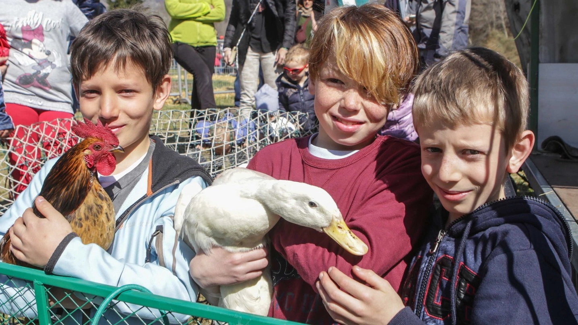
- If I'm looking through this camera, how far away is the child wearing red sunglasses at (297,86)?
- 3.34 m
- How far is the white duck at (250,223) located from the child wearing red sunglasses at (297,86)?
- 2.18 m
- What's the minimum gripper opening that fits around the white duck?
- 0.24 m
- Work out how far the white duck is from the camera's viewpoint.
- 1.20 m
